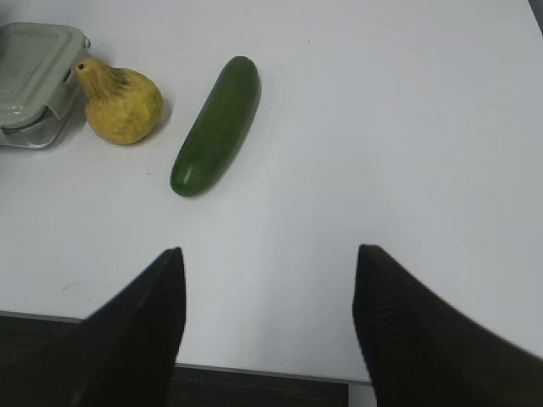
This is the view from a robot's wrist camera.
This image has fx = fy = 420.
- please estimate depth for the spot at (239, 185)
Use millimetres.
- Somewhere near 393 mm.
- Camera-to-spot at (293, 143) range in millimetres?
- Roughly 421 mm.
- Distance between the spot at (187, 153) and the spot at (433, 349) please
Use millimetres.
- 316 mm or so.
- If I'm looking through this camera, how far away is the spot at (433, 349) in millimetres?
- Its depth is about 71 mm.
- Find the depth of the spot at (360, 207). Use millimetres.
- It's about 380 mm away.
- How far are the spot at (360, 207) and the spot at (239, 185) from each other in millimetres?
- approx 114 mm
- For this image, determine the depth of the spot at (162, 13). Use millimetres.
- Somewhere near 529 mm.
